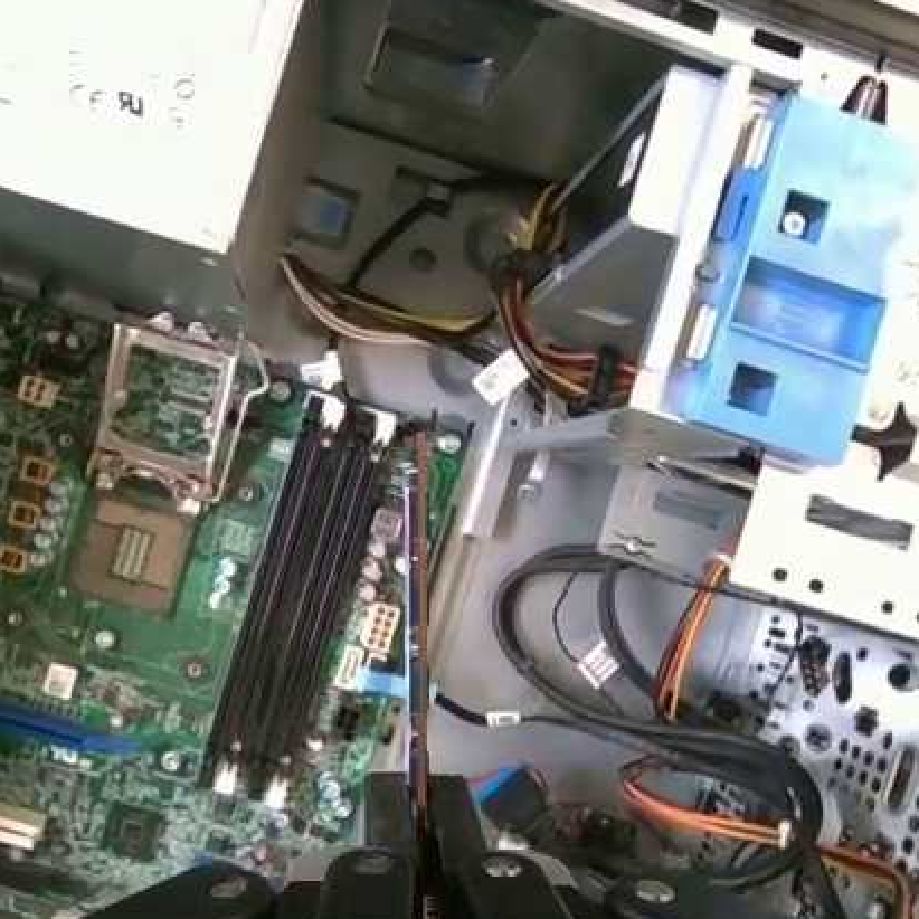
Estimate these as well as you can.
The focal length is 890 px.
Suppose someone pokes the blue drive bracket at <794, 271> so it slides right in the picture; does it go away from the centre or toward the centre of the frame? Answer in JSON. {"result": "away from the centre"}
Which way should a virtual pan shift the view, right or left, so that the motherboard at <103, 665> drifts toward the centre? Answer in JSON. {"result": "left"}
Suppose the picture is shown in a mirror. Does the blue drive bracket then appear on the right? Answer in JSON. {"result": "no"}
